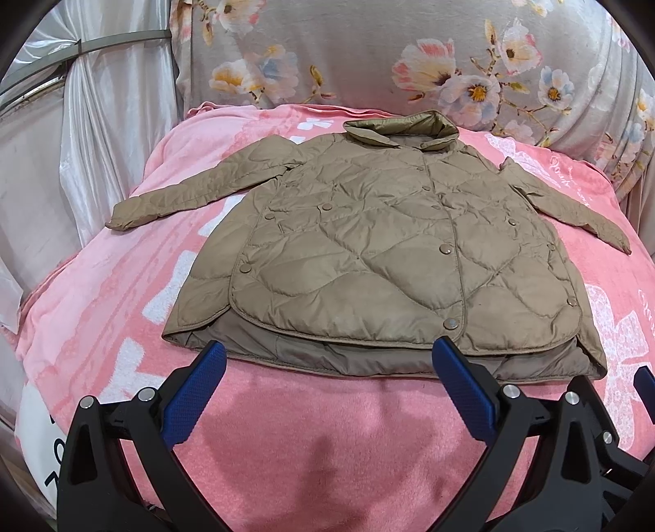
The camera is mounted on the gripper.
Which is nearer to us in this shot, the tan quilted jacket @ (369,254) or the grey floral cloth @ (409,57)?
The tan quilted jacket.
Out of the point at (450,77) and the point at (147,260), which one is the farther away?
The point at (450,77).
I'd like the distance from the camera to the pink blanket @ (123,295). I need it in meters.
About 0.266m.
Estimate how far from the lens the point at (195,325) is. I need it in meters.
About 0.211m.
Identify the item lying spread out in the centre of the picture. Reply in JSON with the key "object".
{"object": "quilted jacket"}
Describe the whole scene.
An olive-tan quilted jacket with snap buttons lies spread out on a pink patterned blanket, with its sleeves stretched to either side. Behind it hangs a grey cloth printed with flowers, and shiny pale fabric hangs at the left. Black gripper parts with blue pads reach in from the bottom of the view.
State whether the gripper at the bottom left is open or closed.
Open
